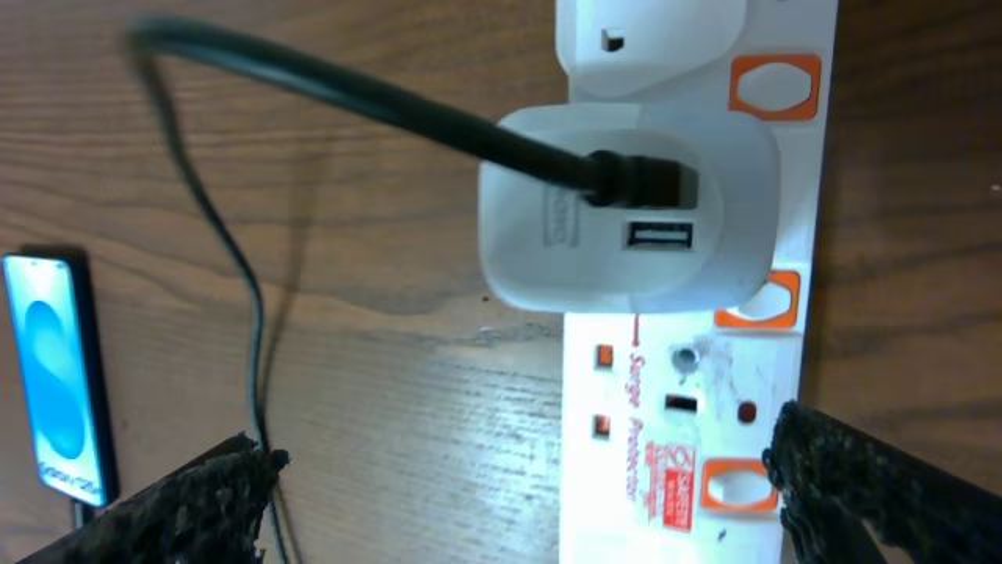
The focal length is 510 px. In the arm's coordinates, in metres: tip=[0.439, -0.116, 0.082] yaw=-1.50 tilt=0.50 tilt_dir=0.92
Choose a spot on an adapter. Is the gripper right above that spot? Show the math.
Adapter: at (580, 257)
Spot straight below the gripper: (581, 369)
Gap right in the image ≈ 0.008 m
Gap up in the image ≈ 0.038 m
Image right, in the arm's axes = (cos(yaw), sin(yaw)) = (cos(-1.50), sin(-1.50)) = (0.071, -0.997)
Image up, in the arm's axes = (-sin(yaw), cos(yaw)) = (0.997, 0.071)
Move = gap right × image right + gap up × image up = 0.008 × (0.071, -0.997) + 0.038 × (0.997, 0.071) = (0.038, -0.005) m
Goal = tip + move = (0.439, -0.116) + (0.038, -0.005) = (0.477, -0.121) m
Length of the move = √(0.038² + (-0.005)²) = 0.038 m
Lined up (within 0.02 m)? 0.038 ≥ 0.02, so no
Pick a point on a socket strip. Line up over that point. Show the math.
Socket strip: at (683, 378)
Spot straight below the gripper: (581, 369)
Gap right in the image ≈ 0.030 m
Gap up in the image ≈ 0.001 m
Image right, in the arm's axes = (cos(yaw), sin(yaw)) = (cos(-1.50), sin(-1.50)) = (0.071, -0.997)
Image up, in the arm's axes = (-sin(yaw), cos(yaw)) = (0.997, 0.071)
Move = gap right × image right + gap up × image up = 0.030 × (0.071, -0.997) + 0.001 × (0.997, 0.071) = (0.003, -0.030) m
Goal = tip + move = (0.439, -0.116) + (0.003, -0.030) = (0.442, -0.146) m
Length of the move = √(0.003² + (-0.030)²) = 0.030 m
Lined up already (within 0.02 m)? 0.030 ≥ 0.02, so no
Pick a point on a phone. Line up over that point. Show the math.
Phone: at (50, 296)
Spot straight below the gripper: (581, 369)
Gap right in the image ≈ -0.325 m
Gap up in the image ≈ 0.002 m
Image right, in the arm's axes = (cos(yaw), sin(yaw)) = (cos(-1.50), sin(-1.50)) = (0.071, -0.997)
Image up, in the arm's axes = (-sin(yaw), cos(yaw)) = (0.997, 0.071)
Move = gap right × image right + gap up × image up = -0.325 × (0.071, -0.997) + 0.002 × (0.997, 0.071) = (-0.021, 0.324) m
Goal = tip + move = (0.439, -0.116) + (-0.021, 0.324) = (0.418, 0.208) m
Length of the move = √((-0.021)² + 0.324²) = 0.325 m
Lined up already (within 0.02 m)? 0.325 ≥ 0.02, so no
